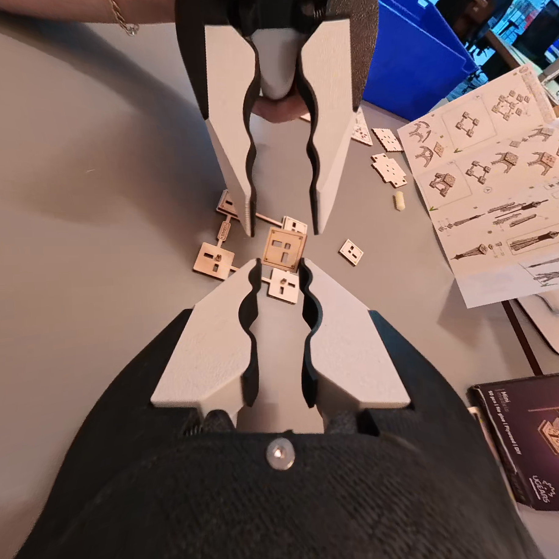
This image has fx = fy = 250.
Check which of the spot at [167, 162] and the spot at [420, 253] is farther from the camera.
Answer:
the spot at [420, 253]
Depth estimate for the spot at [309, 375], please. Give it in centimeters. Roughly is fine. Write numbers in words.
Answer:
seven centimetres
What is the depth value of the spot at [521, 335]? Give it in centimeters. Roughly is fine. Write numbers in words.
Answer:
thirty-two centimetres
